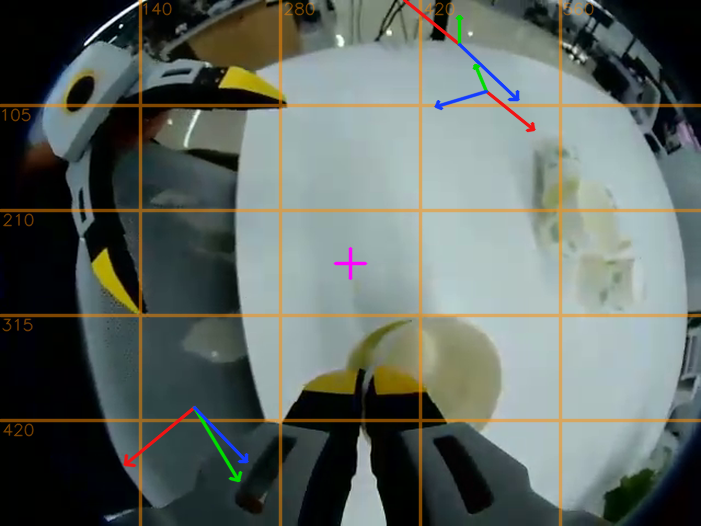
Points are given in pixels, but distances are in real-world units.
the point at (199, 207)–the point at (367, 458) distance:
33.5 centimetres
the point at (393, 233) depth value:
21.4 centimetres
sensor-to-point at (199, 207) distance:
21.9 centimetres
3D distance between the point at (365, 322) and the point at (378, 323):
1.2 centimetres
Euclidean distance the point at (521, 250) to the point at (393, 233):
13.9 centimetres
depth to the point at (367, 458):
17.9 centimetres
